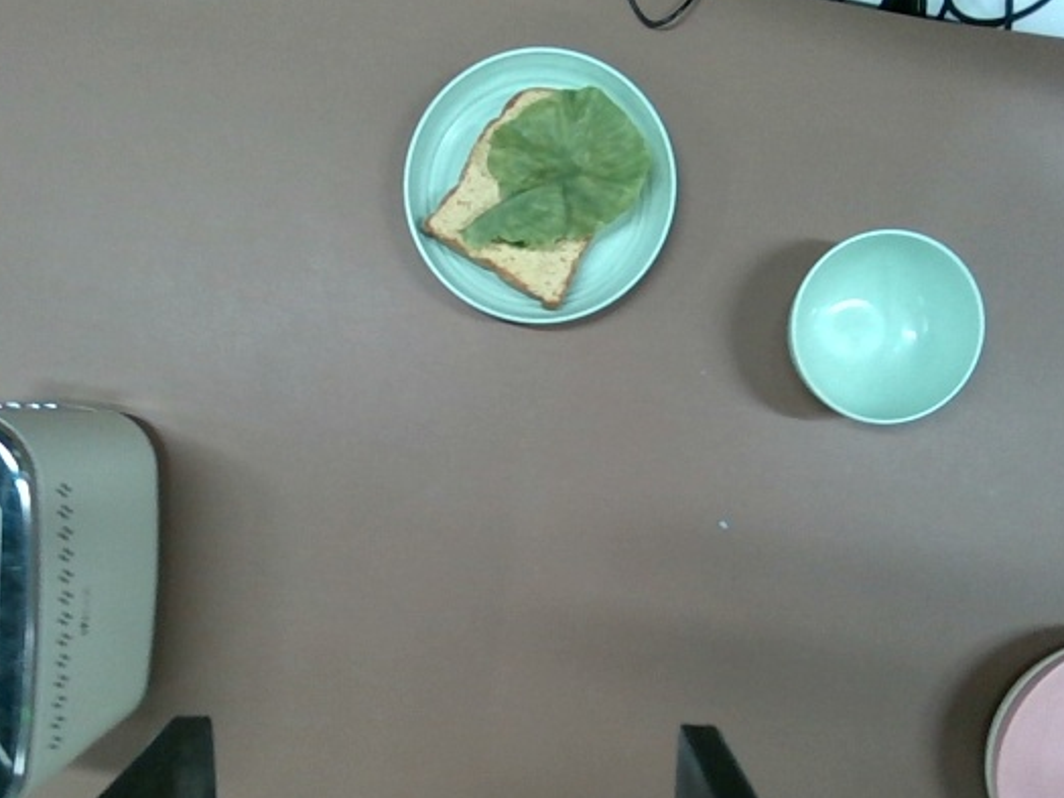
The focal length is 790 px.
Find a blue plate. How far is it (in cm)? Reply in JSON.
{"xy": [622, 252], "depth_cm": 59.8}
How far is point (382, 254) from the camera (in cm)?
60.9
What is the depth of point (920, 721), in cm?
62.1
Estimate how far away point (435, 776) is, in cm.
63.1
